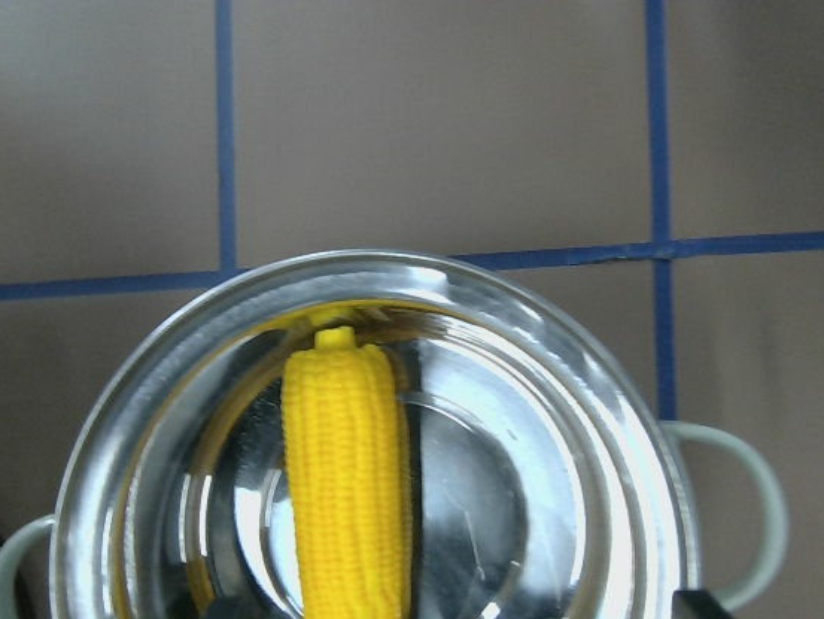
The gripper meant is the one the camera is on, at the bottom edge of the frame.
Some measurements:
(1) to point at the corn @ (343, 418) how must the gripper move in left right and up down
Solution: left: 3.9 cm; up: 1.9 cm
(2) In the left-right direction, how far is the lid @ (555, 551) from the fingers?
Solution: right: 5.8 cm
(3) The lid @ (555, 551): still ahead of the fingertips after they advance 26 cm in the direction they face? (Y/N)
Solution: N
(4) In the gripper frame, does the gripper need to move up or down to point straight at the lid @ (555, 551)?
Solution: down
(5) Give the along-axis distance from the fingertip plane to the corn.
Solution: ~13.5 cm
